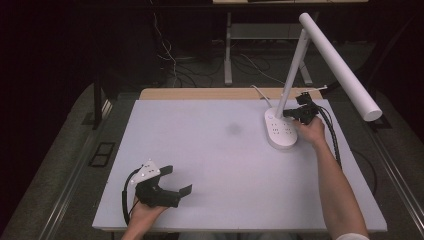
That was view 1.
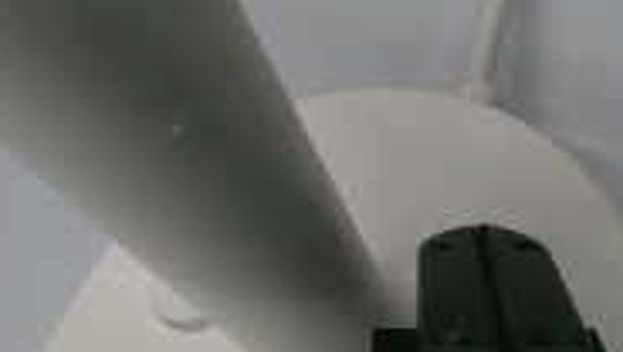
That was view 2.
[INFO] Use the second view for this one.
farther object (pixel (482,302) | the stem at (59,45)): Pixel (482,302)
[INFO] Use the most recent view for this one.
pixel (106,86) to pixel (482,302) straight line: 5 centimetres
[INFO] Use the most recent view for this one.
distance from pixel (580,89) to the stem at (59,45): 14 centimetres
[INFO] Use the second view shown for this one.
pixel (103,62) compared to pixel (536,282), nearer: Pixel (103,62)
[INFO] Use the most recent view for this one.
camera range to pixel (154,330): 13 centimetres
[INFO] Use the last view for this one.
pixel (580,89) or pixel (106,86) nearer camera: Pixel (106,86)
